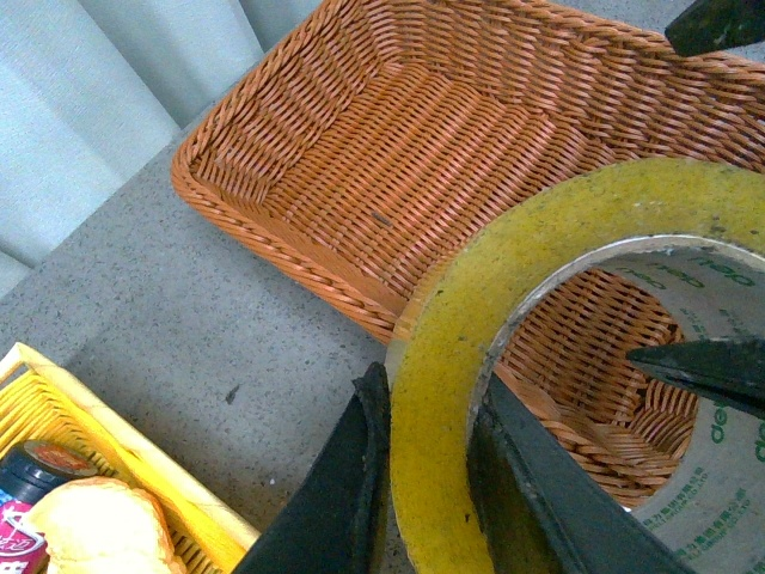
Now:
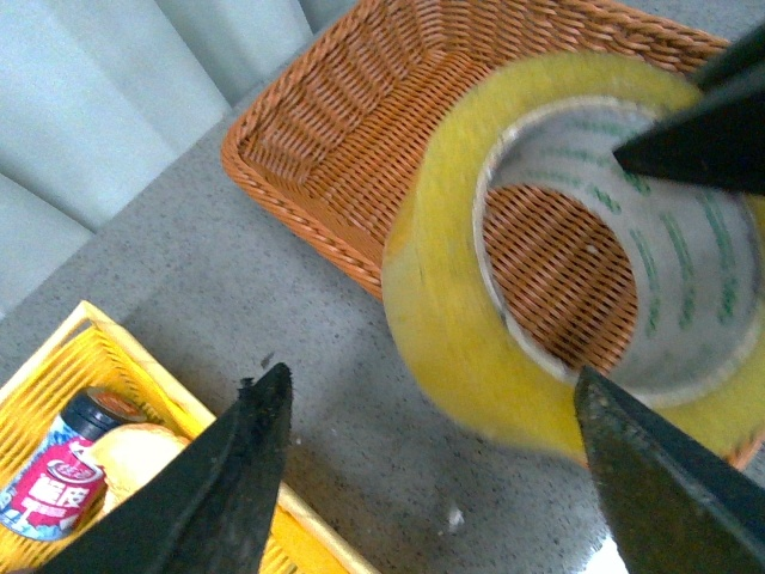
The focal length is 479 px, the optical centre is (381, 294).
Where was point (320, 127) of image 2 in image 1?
[277, 143]
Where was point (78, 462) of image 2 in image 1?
[13, 531]
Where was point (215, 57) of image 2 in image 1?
[161, 78]
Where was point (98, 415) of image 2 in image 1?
[38, 473]
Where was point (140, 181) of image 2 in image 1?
[83, 210]
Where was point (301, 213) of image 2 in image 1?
[262, 232]
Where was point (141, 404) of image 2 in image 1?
[90, 455]
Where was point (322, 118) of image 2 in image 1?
[278, 134]
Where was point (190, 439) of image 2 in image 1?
[151, 490]
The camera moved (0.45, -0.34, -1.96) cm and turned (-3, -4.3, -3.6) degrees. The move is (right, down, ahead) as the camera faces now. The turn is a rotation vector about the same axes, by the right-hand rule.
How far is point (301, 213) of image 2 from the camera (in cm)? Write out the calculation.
Match in image 1: (262, 232)
Lens distortion: small
With the camera's turn undone = (262, 232) rotated by (3, 4.3, 3.6) degrees = (304, 201)
Parallax in y = 201 - 213 = -12 px
Pixels from centre = 201 - 294 = -93 px
Depth = (focal length * move down - pixels from centre * move ahead) / parallax = (479 * (-0.34) - (-93) * (-1.96)) / (-12) = (-162.86 - 182.28) / (-12) = -345.14 / (-12) = 28.8 cm
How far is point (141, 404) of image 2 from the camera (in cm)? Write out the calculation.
Match in image 1: (90, 455)
Lens distortion: small
With the camera's turn undone = (90, 455) rotated by (3, 4.3, 3.6) degrees = (133, 405)
Parallax in x = 133 - 141 = -8 px, too small to triangulate
Estimated depth ≈ 31.8 cm
